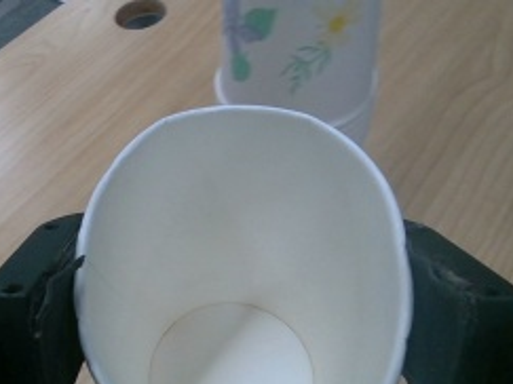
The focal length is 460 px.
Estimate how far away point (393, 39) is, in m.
0.364
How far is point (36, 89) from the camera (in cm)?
38.4
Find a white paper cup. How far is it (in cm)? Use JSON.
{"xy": [296, 43], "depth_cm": 16.2}
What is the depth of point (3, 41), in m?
1.607
